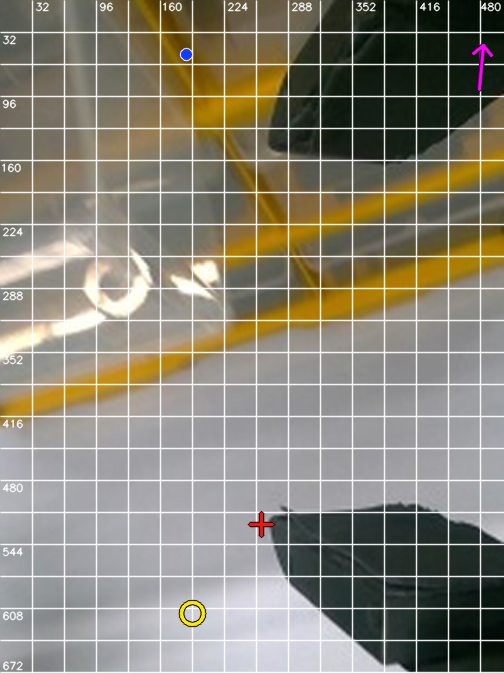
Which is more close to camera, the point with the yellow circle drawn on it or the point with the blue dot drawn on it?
Out of the point with the yellow circle drawn on it and the point with the blue dot drawn on it, closest to the camera is the point with the blue dot drawn on it.

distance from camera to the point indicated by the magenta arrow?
The distance between the camera and the point indicated by the magenta arrow comes out to 7.5 cm.

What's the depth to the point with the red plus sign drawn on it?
The camera is separated from the point with the red plus sign drawn on it by 37.8 cm.

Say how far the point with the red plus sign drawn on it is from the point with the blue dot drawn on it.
Going straight from the point with the red plus sign drawn on it to the point with the blue dot drawn on it covers 28.0 cm.

